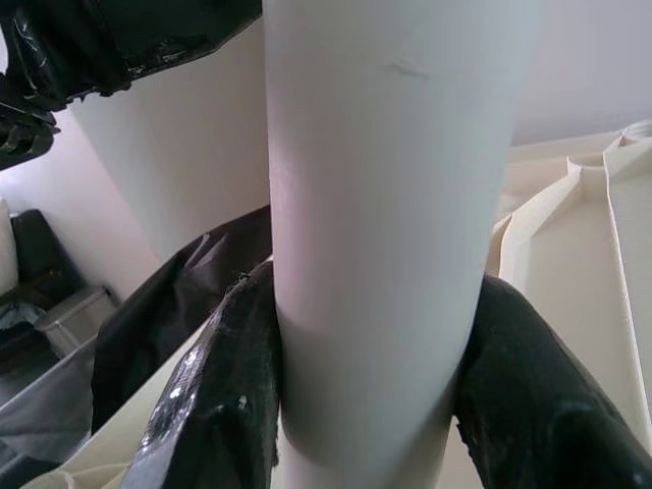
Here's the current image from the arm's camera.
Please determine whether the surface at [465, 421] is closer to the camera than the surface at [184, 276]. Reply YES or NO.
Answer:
YES
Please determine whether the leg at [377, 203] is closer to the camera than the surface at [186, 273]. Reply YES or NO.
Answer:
YES
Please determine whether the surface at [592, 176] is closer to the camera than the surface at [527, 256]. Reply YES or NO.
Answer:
NO
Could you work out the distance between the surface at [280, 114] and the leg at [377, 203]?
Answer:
0.8 inches
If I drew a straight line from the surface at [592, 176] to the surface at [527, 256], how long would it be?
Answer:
5.3 inches
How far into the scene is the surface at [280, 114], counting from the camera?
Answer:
2.4 inches
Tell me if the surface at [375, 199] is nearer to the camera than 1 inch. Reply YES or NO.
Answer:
NO
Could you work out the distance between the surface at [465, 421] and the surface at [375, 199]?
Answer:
1.6 inches
